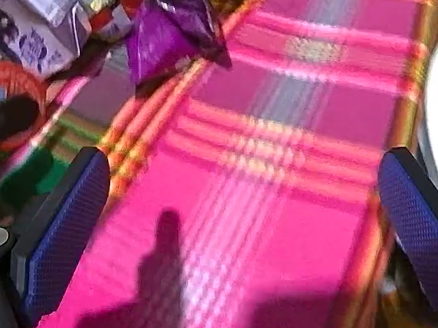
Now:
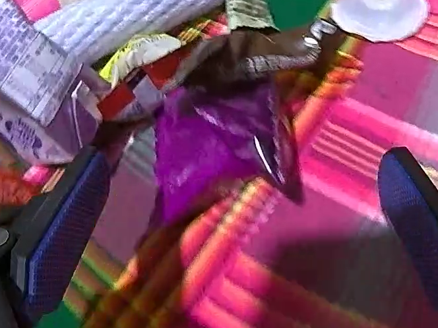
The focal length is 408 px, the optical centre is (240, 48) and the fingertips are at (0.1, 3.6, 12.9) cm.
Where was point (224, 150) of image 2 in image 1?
[175, 28]
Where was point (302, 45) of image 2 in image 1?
out of view
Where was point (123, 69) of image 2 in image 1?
[104, 0]
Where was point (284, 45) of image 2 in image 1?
out of view
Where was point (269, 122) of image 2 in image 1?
[204, 12]
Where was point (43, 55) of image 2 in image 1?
out of view
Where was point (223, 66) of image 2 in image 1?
out of view
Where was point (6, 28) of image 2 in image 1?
out of view
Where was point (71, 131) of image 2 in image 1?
[71, 35]
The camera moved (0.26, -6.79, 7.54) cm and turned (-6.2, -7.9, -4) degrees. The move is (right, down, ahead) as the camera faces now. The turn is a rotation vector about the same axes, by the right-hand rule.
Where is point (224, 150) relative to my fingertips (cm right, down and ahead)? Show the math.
Same point in image 1: (175, 28)
Lens distortion: small
Corrected for the turn = (175, 28) rotated by (6.2, 7.9, 4) degrees = (234, -19)
Shift in y = -19 − 150 = -169 px
Pixels from centre = -19 − 48 = -67 px
Depth = (focal length × move down − pixels from centre × move ahead) / shift = (408 × (-6.79) − (-67) × 7.54) / (-169) = (-2770.32 − (-505.18)) / (-169) = -2265.14 / (-169) = 13.4 cm
Right of the camera = (x − centre x) × depth / focal length = (224 − 240) × 13.4 / 408 = -0.5 cm
Down from the camera = (y − centre y) × depth / focal length = (150 − 48) × 13.4 / 408 = 3.4 cm
Offset = (right, down, depth) − fingertips = (-0.5, 3.4, 13.4) − (0.1, 3.6, 12.9) = (-0.6, -0.2, 0.5) cm
If I closed now, would that point be between the fingertips? maybe
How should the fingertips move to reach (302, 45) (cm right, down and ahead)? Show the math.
Same point in image 1: out of view, so can't triangulate
Estimated depth ≈ 15.5 cm
Right of the camera = (x − centre x) × depth / focal length = (302 − 240) × 15.5 / 408 = 2.4 cm
Down from the camera = (y − centre y) × depth / focal length = (45 − 48) × 15.5 / 408 = -0.1 cm
Offset = (right, down, depth) − fingertips = (2.4, -0.1, 15.5) − (0.1, 3.6, 12.9) = (2.3, -3.7, 2.6) cm
If I closed now, would that point be between the fingertips? no
